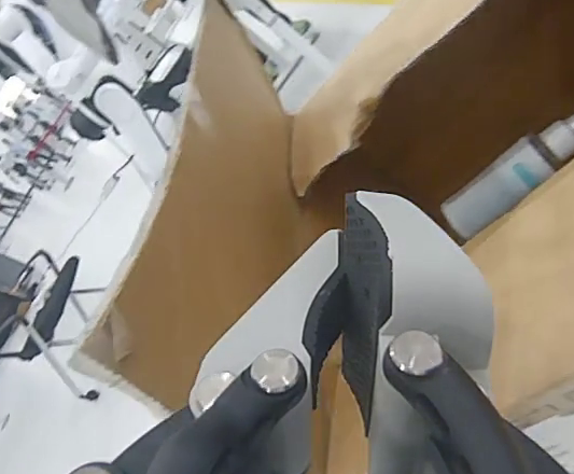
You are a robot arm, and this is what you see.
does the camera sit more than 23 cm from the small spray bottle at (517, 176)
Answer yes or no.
yes

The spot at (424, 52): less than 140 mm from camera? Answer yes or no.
no

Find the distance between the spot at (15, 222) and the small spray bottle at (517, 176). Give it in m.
roughly 5.630 m

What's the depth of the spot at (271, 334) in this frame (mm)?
roughly 97 mm

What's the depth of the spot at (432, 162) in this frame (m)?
roughly 0.403 m

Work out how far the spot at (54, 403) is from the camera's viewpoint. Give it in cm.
roughly 323.6 cm

